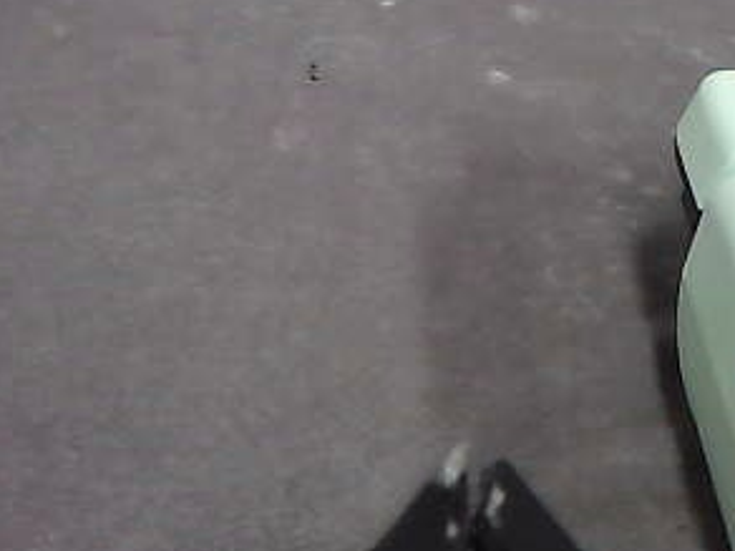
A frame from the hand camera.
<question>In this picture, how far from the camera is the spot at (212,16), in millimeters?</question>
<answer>486 millimeters</answer>
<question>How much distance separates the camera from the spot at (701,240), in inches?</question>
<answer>10.8 inches</answer>
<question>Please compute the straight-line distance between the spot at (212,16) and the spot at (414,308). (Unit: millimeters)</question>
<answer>208 millimeters</answer>
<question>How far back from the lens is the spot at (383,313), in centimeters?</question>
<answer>33.1 centimeters</answer>
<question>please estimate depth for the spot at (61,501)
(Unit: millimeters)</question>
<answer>269 millimeters</answer>
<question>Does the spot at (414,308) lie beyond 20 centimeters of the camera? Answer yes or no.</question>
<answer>Yes</answer>
